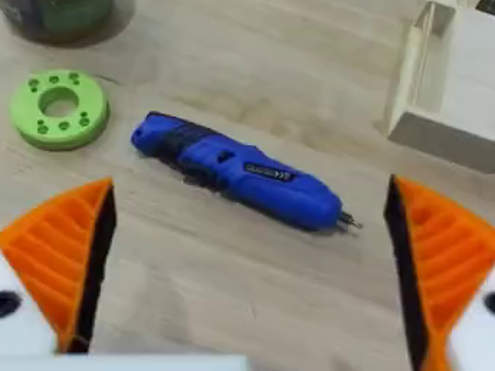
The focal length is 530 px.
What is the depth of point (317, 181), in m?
0.48
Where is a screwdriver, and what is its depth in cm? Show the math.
Pixel: (241, 171)
Edge pixels: (136, 126), (354, 222)
Apparent size = √((354 − 136)² + (222 − 126)²) = 238 px
Physical size ≈ 22.2 cm
Depth = focal length × physical size / apparent size = 530 × 22.2 / 238 = 49.4 cm
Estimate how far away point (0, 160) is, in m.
0.49
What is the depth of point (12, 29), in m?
0.57
